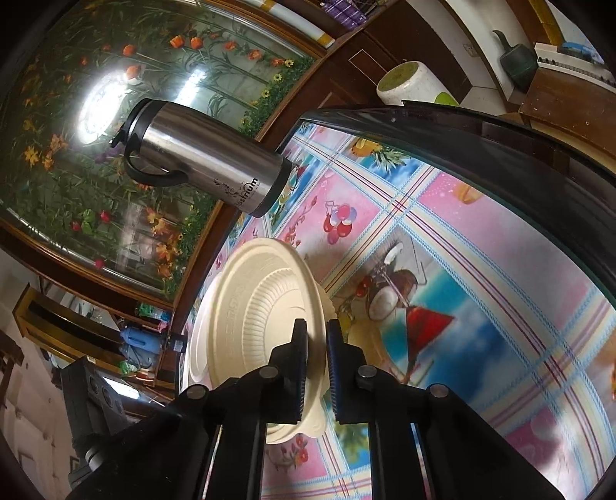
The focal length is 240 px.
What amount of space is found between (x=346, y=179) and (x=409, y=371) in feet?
0.631

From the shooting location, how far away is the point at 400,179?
173 millimetres

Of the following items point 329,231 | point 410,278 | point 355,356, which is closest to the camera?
point 355,356

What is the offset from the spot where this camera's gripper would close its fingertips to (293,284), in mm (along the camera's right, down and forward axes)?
(-16, -22, 44)

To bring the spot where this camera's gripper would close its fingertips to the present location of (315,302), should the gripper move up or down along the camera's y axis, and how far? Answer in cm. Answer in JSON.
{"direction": "up", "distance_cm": 1.8}

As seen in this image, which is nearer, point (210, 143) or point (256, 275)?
point (256, 275)

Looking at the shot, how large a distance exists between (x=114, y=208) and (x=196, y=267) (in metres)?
0.647

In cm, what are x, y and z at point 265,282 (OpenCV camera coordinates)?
(-4.0, 1.5, 19.0)

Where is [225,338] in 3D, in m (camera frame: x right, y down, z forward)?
(-0.081, 0.068, 0.199)

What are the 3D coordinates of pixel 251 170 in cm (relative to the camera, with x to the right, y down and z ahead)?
(-9.9, -14.9, 34.6)

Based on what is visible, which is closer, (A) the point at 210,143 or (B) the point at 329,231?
(B) the point at 329,231

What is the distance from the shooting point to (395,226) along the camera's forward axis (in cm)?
16.2

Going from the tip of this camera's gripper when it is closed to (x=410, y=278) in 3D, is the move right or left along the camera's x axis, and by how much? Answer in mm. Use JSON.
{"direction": "right", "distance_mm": 58}

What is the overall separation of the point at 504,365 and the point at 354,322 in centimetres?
10.5

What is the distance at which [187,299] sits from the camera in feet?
4.616

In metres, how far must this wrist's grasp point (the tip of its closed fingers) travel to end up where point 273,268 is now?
0.070

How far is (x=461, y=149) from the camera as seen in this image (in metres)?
0.126

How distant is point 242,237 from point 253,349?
0.308 m

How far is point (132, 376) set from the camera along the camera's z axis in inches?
60.80

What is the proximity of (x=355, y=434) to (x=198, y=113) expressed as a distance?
1.497 feet

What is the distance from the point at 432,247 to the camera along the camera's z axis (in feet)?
0.435

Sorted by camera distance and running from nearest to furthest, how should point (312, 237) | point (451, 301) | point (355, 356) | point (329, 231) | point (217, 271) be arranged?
1. point (355, 356)
2. point (451, 301)
3. point (329, 231)
4. point (312, 237)
5. point (217, 271)

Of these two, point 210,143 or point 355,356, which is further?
point 210,143

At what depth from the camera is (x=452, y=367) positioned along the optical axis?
0.317 feet

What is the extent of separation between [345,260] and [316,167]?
17.3cm

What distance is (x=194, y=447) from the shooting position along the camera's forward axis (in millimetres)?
44

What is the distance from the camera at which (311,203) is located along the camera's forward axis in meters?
0.277
